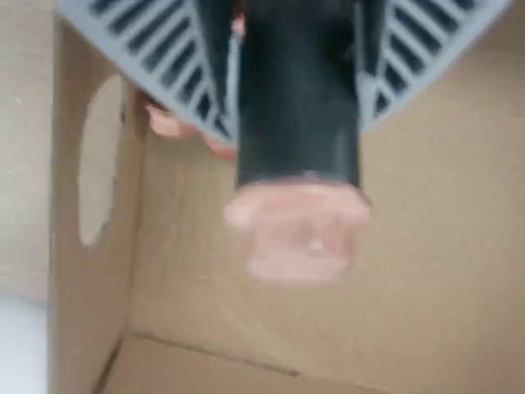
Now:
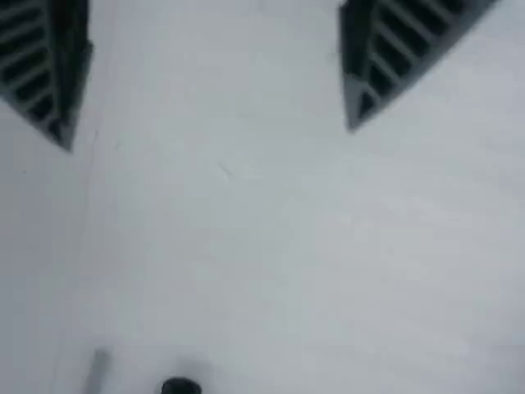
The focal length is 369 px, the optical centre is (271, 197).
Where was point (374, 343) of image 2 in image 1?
out of view
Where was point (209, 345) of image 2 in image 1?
out of view
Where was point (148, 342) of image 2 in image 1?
out of view
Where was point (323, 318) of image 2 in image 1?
out of view
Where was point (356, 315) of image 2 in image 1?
out of view
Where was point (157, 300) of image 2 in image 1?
out of view
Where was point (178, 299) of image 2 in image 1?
out of view
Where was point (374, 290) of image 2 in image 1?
out of view
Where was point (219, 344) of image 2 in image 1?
out of view
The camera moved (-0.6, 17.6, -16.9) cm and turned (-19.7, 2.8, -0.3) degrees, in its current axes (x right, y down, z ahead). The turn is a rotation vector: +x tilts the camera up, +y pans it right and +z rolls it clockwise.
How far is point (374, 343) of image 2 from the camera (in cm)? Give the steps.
Match in image 1: out of view, so can't triangulate
Estimated depth ~ 28.0 cm
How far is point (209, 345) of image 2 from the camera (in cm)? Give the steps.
Match in image 1: out of view, so can't triangulate
Estimated depth ~ 28.8 cm
